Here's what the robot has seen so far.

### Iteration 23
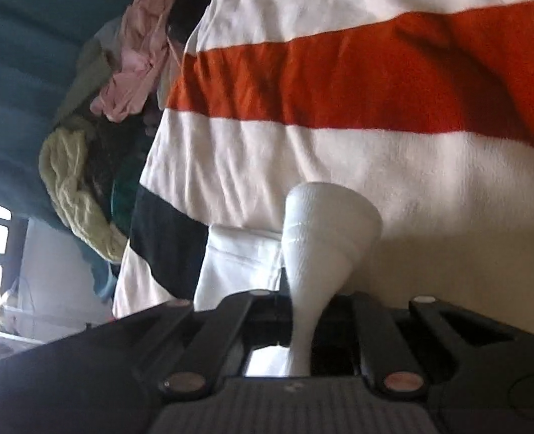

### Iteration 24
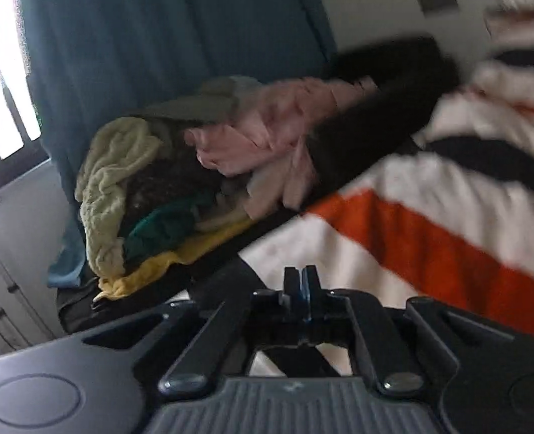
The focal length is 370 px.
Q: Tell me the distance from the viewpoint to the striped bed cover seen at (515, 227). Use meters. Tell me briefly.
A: Its depth is about 0.341 m.
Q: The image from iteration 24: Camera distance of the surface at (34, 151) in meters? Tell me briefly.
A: Its depth is about 1.405 m.
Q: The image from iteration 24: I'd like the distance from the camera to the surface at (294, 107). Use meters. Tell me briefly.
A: Roughly 1.178 m from the viewpoint.
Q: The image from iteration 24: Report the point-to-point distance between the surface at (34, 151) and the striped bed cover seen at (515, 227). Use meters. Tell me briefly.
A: ~1.707 m
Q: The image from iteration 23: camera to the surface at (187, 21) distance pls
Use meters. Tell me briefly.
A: 0.896 m, roughly.
